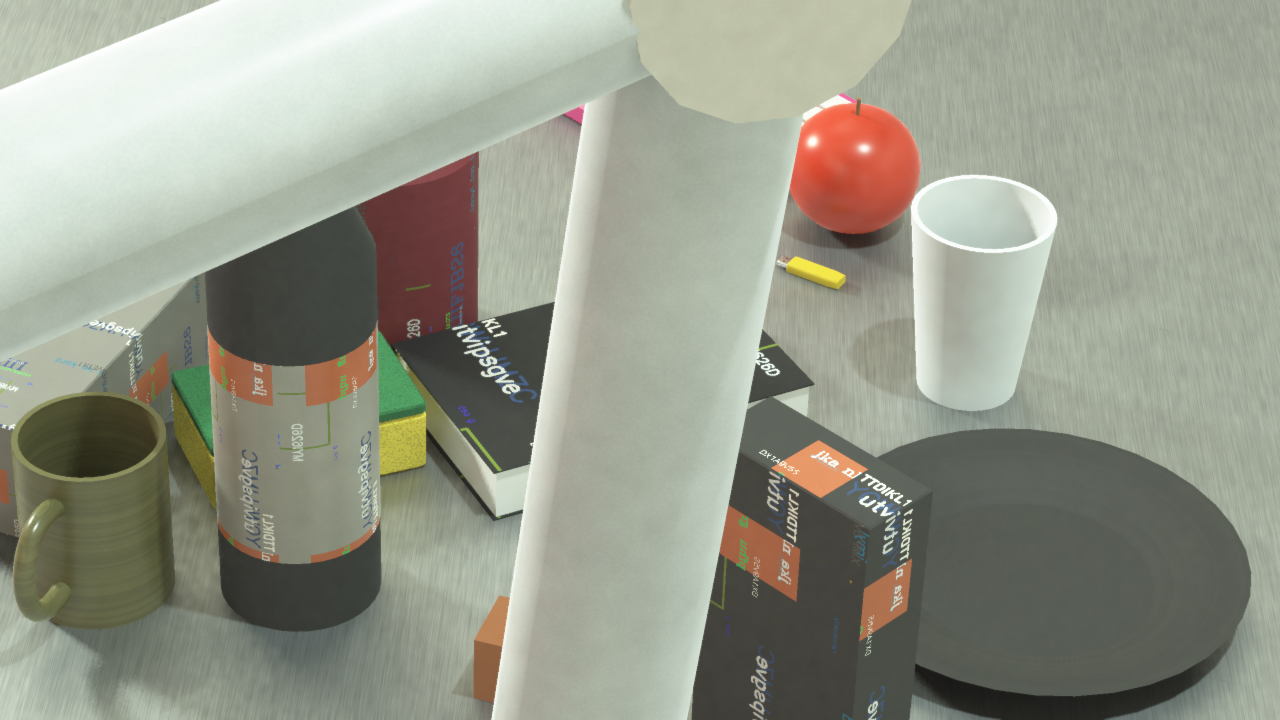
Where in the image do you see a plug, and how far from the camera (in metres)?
(812, 271), 1.791 metres

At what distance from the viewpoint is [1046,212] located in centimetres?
166.8

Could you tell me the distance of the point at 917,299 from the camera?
167.9 centimetres

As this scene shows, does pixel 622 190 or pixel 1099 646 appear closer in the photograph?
pixel 622 190

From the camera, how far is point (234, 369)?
145.9 cm

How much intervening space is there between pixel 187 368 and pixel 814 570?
0.450m

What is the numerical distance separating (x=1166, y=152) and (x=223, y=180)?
118.5cm

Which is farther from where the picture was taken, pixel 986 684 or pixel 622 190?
pixel 986 684

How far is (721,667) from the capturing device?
1429 millimetres

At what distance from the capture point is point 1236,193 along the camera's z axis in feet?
6.178

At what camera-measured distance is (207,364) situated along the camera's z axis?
164.2 centimetres

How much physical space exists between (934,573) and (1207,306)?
0.971 feet

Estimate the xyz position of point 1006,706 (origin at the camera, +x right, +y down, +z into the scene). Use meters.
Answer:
(0.167, 0.158, 1.506)

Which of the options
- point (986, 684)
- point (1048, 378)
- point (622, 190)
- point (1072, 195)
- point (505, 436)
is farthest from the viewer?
point (1072, 195)

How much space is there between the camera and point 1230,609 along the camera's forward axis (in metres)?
1.543

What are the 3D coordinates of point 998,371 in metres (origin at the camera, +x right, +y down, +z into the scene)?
(0.183, 0.006, 1.684)

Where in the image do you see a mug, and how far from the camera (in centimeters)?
[94,523], 149.6 centimeters

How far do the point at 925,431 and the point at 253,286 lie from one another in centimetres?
40.8

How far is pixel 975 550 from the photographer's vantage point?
1.595 metres
